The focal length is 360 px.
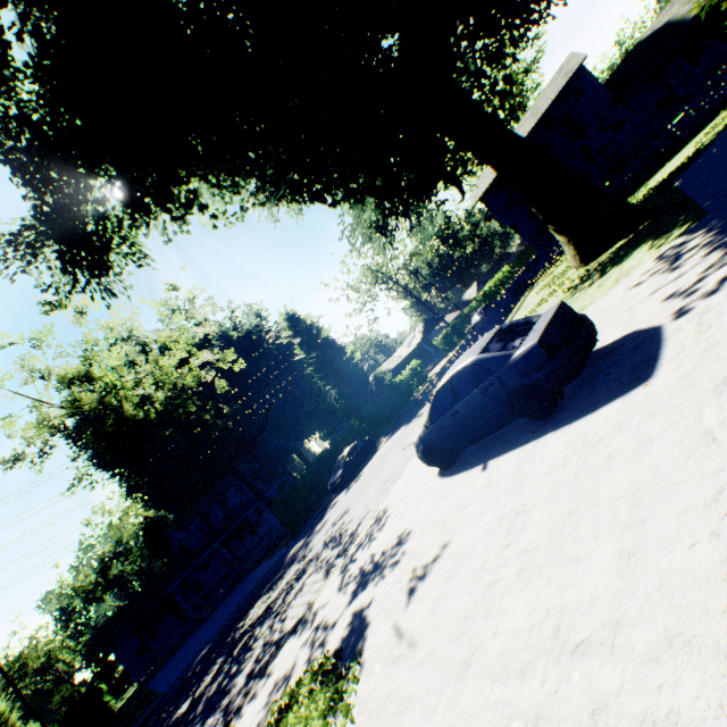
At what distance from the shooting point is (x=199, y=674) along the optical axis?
14047 mm

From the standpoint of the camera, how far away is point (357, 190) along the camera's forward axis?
19875 mm

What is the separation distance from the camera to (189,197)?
13.9 metres

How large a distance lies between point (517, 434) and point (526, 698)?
179 inches

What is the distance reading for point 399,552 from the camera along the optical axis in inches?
271

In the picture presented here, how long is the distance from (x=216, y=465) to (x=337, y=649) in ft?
208

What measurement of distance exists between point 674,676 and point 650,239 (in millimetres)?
11203

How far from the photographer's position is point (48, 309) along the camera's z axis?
74.7 feet

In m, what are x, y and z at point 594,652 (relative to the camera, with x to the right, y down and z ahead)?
(1.57, 1.96, 2.47)

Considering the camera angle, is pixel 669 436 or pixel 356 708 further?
pixel 356 708

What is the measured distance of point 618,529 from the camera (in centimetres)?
311

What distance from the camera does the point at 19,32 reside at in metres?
9.56

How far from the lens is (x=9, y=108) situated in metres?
12.0

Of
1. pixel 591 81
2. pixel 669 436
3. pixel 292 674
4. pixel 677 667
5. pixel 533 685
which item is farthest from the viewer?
pixel 591 81

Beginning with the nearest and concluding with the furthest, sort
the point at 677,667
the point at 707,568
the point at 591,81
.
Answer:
1. the point at 677,667
2. the point at 707,568
3. the point at 591,81

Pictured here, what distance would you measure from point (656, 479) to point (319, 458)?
27.7m

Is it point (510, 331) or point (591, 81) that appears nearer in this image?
point (510, 331)

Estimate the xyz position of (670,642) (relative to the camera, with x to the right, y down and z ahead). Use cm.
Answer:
(182, 165, 215)

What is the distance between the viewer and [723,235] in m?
6.13

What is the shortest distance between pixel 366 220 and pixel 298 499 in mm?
20017

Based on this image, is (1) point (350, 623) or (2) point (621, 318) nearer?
(1) point (350, 623)

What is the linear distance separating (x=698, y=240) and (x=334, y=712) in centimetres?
972

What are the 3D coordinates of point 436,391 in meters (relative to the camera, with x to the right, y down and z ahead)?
(1.57, 0.60, 7.77)
